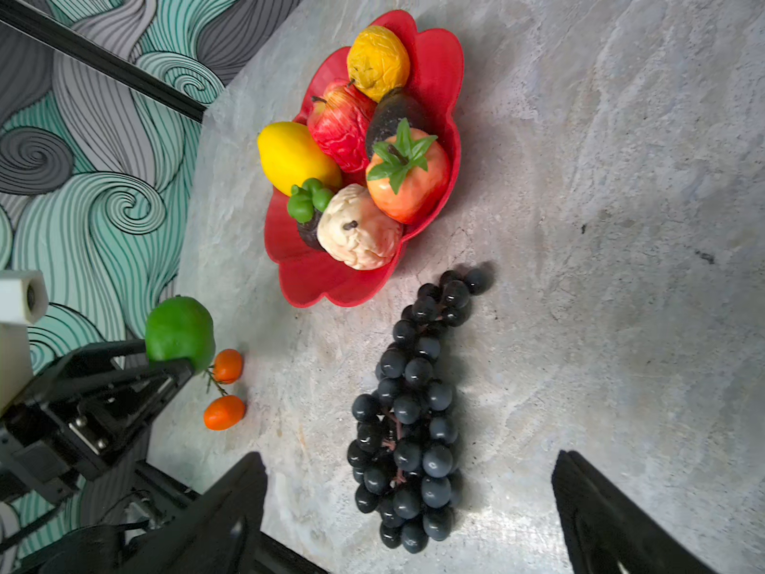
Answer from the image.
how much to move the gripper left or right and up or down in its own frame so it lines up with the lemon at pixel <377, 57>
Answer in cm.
Left 2.2cm; up 12.4cm.
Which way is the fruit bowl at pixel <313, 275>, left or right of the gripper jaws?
Left.
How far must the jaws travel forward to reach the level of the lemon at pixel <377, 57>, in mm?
~255mm.
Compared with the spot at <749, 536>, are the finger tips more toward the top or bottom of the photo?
Top.
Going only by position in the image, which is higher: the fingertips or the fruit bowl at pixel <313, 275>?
The fruit bowl at pixel <313, 275>.
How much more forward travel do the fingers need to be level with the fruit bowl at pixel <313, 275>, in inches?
~9.1in.
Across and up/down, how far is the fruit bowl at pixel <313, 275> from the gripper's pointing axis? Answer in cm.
Left 9.0cm; down 5.0cm.
